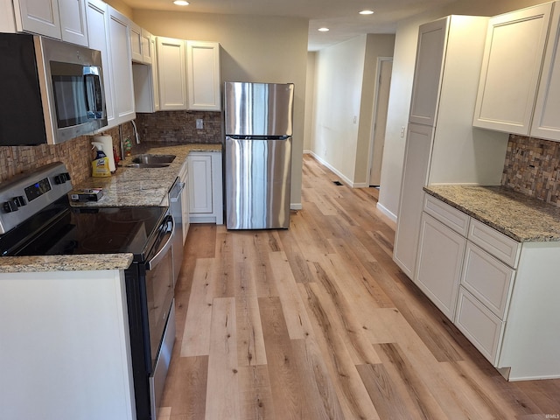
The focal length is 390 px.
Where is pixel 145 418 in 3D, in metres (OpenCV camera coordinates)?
(-0.64, 1.00, 1.89)

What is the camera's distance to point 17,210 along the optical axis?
176cm

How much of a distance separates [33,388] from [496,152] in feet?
10.7

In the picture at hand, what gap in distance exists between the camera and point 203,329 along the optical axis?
270cm

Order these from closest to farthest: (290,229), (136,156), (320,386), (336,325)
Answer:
(320,386) < (336,325) < (136,156) < (290,229)

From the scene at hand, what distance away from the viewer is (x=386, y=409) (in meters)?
2.06

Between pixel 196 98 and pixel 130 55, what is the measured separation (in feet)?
4.43

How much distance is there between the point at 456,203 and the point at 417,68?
1.22 metres

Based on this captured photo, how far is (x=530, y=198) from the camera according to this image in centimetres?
282

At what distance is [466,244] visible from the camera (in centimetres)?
254

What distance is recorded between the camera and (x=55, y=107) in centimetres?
164

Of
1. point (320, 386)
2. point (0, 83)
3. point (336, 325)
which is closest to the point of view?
point (0, 83)

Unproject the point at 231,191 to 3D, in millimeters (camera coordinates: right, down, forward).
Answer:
(-551, -214, 4477)

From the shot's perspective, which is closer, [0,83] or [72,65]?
[0,83]

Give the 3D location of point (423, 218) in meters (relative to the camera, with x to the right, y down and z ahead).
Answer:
(1.12, 0.07, 3.09)

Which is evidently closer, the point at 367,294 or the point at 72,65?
the point at 72,65

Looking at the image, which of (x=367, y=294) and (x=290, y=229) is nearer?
(x=367, y=294)

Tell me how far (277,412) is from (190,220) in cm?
304

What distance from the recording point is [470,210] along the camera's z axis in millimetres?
2486

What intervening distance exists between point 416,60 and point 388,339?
217 centimetres

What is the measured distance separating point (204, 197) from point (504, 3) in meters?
3.36

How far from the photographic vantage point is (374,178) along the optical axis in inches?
265

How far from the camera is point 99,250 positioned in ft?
5.52
